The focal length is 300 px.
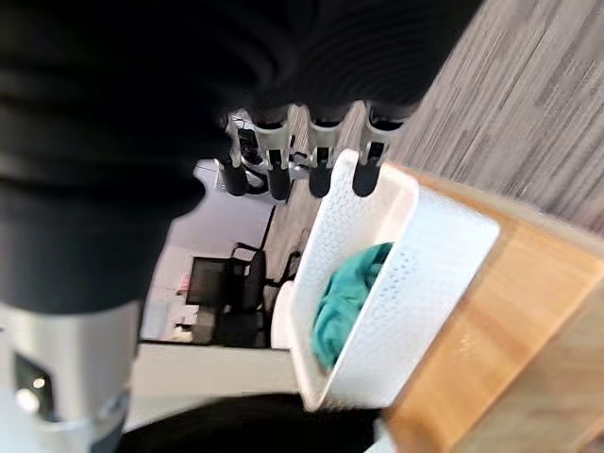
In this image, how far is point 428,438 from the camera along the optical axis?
14.77 inches

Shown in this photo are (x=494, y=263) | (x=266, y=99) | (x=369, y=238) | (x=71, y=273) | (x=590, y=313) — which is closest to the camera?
(x=71, y=273)

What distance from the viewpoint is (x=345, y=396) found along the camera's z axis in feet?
1.305

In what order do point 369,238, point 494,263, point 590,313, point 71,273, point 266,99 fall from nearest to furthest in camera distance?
point 71,273 < point 266,99 < point 590,313 < point 494,263 < point 369,238

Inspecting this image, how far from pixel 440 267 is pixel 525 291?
0.085 m

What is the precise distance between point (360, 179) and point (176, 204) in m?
0.135

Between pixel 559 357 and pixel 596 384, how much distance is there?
128 mm

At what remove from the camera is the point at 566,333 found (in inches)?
11.63

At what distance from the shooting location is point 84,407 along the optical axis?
0.271 feet

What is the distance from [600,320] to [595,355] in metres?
0.066

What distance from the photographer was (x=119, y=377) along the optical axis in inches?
3.46

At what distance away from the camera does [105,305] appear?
0.244 feet

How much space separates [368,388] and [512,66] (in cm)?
114.7

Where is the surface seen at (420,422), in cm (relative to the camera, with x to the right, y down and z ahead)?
(17.3, 23.7, 39.0)

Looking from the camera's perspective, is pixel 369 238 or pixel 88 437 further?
pixel 369 238

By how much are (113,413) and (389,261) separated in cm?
28.3

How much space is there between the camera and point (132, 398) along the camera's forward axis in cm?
44.6

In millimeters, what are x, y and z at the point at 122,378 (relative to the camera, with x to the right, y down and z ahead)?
(-50, 41, 89)

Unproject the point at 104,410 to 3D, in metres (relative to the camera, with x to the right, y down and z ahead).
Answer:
(-0.053, 0.049, 0.087)

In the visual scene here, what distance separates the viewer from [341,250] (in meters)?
0.605

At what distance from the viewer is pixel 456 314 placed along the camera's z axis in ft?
1.233

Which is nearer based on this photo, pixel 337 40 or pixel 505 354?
pixel 337 40

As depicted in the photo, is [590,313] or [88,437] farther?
[590,313]
